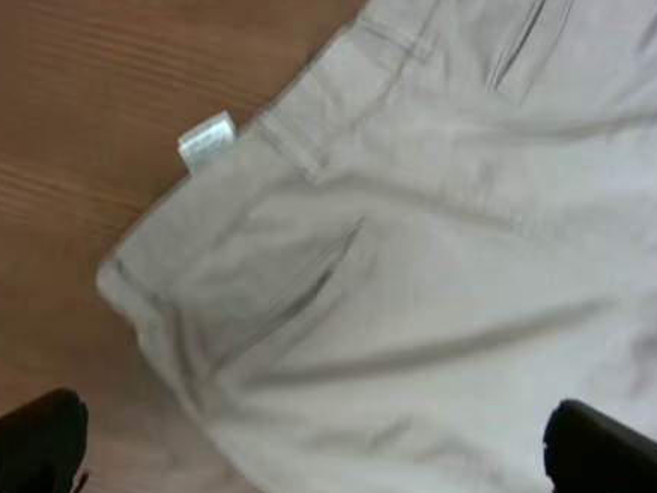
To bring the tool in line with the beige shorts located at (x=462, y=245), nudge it right.
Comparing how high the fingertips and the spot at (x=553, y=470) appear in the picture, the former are higher.
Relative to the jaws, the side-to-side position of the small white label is 0.073 meters left.
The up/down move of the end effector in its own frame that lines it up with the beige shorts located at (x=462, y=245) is 0.071 meters down.
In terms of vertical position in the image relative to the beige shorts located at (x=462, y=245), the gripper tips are further down.
